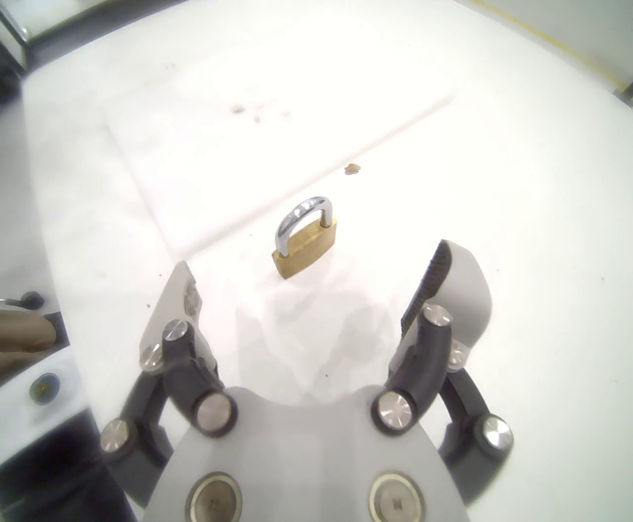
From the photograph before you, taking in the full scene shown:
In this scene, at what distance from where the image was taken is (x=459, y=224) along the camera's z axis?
7.11 inches

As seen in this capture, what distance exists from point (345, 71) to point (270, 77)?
0.269 ft

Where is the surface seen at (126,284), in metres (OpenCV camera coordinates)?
(-0.135, 0.025, 0.163)

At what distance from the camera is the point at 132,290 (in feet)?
0.529

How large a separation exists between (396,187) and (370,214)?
35 mm

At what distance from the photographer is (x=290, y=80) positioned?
248 millimetres

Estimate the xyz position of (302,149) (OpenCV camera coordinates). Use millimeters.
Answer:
(-13, -89, 210)

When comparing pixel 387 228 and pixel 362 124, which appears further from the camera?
pixel 362 124

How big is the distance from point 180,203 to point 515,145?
0.299 m

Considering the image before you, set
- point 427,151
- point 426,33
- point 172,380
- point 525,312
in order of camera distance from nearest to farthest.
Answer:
point 172,380
point 525,312
point 427,151
point 426,33

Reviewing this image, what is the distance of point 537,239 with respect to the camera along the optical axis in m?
0.175

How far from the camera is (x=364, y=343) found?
0.149m

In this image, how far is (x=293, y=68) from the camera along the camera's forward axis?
0.256 meters

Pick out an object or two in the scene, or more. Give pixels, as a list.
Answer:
- steel shackle [285,232]

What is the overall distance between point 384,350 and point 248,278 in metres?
0.101

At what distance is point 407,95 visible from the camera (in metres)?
0.238

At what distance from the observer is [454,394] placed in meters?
0.067

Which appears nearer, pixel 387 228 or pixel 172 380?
pixel 172 380
